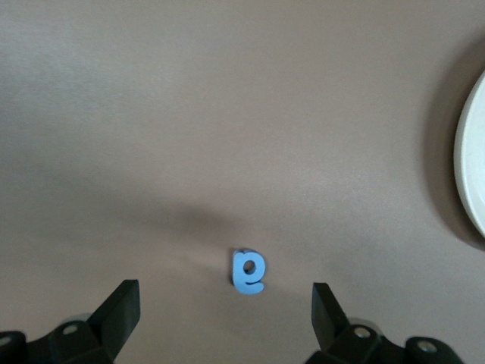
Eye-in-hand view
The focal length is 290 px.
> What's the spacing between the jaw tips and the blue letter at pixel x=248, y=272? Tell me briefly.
Measured from the fingertips, the blue letter at pixel x=248, y=272 is 6.4cm away.
